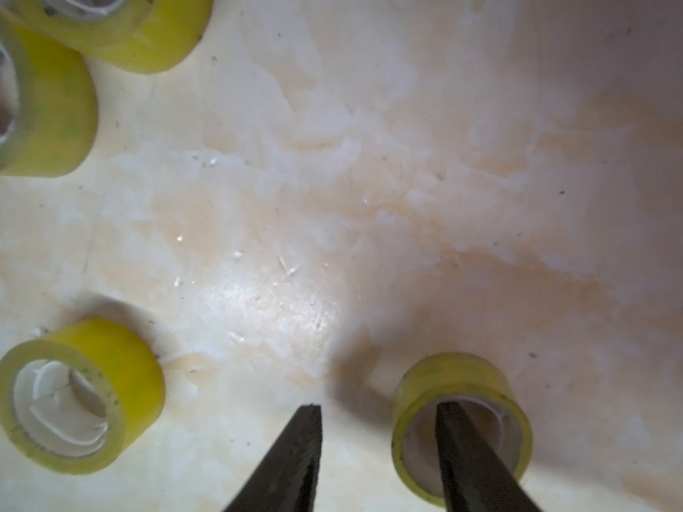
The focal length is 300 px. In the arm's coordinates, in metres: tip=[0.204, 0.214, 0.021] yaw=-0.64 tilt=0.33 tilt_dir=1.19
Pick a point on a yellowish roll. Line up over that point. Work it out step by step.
Yellowish roll: pixel (78, 390)
Where the gripper would land: (377, 401)
Gap right in the picture ≈ -0.117 m
Gap up in the picture ≈ 0.000 m
Picture right, in the arm's axes = (cos(yaw), sin(yaw)) = (cos(-0.64), sin(-0.64)) = (0.802, -0.597)
Picture up, in the arm's axes = (-sin(yaw), cos(yaw)) = (0.597, 0.802)
Move = gap right × picture right + gap up × picture up = -0.117 × (0.802, -0.597) + 0.000 × (0.597, 0.802) = (-0.094, 0.070) m
Target = tip + move = (0.204, 0.214) + (-0.094, 0.070) = (0.110, 0.284) m
Length of the move = √((-0.094)² + 0.070²) = 0.117 m
Lined up before moving (within 0.02 m)? 0.117 ≥ 0.02, so no
